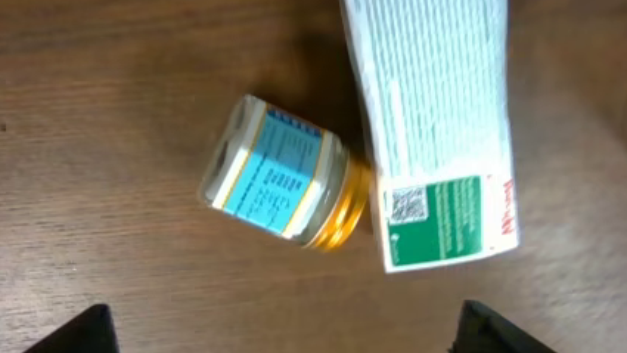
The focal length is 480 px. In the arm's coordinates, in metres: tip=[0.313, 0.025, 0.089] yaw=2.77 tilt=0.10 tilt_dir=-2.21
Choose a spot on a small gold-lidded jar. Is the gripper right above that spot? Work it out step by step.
Small gold-lidded jar: pixel (286, 180)
Where the gripper would land: (284, 194)
Error right in the picture ≈ 0.000 m
Error up in the picture ≈ 0.004 m
Picture right, in the arm's axes = (cos(yaw), sin(yaw)) = (cos(2.77), sin(2.77)) = (-0.932, 0.363)
Picture up, in the arm's axes = (-sin(yaw), cos(yaw)) = (-0.363, -0.932)
Move = error right × picture right + error up × picture up = 0.000 × (-0.932, 0.363) + 0.004 × (-0.363, -0.932) = (-0.001, -0.004) m
Goal = tip + move = (0.313, 0.025) + (-0.001, -0.004) = (0.312, 0.021) m
Length of the move = √((-0.001)² + (-0.004)²) = 0.004 m
Lined up (within 0.02 m)? 0.004 < 0.02, so yes
